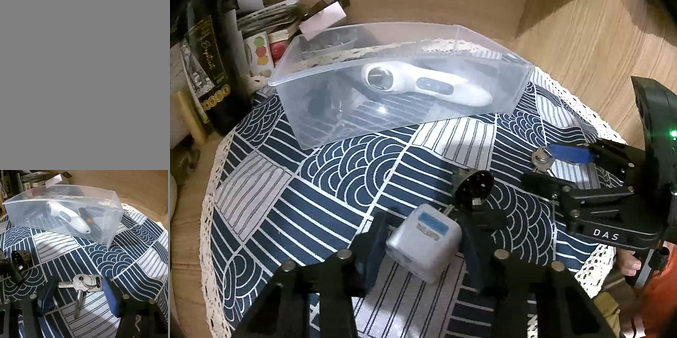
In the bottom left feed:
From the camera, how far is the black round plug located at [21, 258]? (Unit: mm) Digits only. 112
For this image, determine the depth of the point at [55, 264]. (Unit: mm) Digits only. 136
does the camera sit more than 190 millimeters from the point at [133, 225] Yep.
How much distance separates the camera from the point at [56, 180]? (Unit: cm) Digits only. 24.4
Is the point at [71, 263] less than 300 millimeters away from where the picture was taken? Yep.
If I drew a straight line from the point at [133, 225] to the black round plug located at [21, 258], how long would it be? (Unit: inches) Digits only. 10.8
